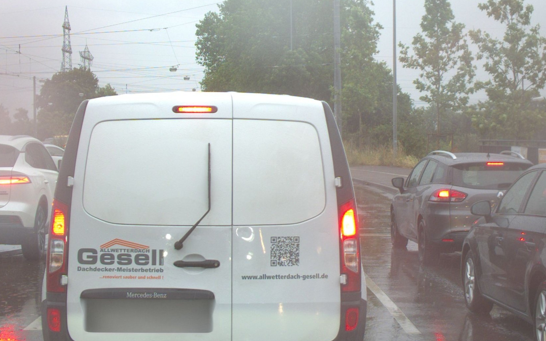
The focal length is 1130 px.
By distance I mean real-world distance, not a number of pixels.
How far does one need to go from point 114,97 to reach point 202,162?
1.83 feet

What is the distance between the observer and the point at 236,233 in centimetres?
575

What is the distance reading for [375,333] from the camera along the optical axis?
5.82 m

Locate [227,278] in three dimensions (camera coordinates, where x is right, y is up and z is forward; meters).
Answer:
(-0.23, -0.54, 5.74)

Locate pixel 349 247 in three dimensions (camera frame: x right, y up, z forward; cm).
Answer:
(40, -40, 585)

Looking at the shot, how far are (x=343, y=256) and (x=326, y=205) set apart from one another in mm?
275

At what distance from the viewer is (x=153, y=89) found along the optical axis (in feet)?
18.8

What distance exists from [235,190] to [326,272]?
63 centimetres

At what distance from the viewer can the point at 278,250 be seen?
5.77 metres

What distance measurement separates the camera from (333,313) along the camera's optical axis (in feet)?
19.1

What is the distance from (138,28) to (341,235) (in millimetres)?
1486

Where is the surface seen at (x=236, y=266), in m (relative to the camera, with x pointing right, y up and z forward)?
(-0.19, -0.48, 5.75)

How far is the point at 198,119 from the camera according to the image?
640 centimetres

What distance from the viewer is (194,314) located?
18.8ft

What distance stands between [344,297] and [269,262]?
1.40ft

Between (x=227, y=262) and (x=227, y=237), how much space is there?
0.41 ft

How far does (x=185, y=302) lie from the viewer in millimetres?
5794

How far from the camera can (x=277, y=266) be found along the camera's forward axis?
5.77m
